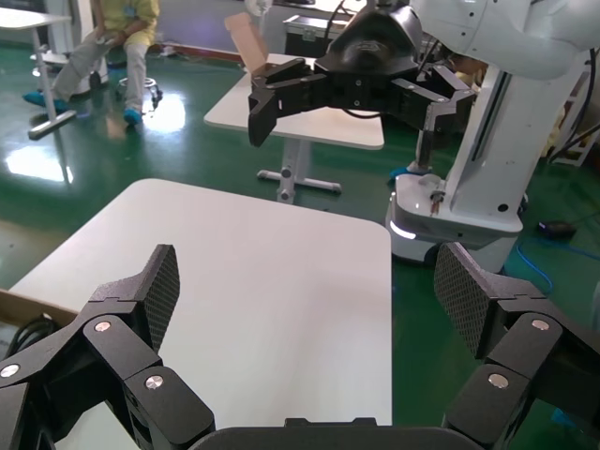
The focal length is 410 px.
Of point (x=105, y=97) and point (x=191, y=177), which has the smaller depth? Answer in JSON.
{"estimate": "point (x=191, y=177)"}
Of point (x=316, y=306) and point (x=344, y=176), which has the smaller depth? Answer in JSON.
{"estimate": "point (x=316, y=306)"}
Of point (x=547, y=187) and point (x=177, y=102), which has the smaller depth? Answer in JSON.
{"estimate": "point (x=547, y=187)"}
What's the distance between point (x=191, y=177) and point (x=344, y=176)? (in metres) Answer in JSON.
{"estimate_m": 1.09}
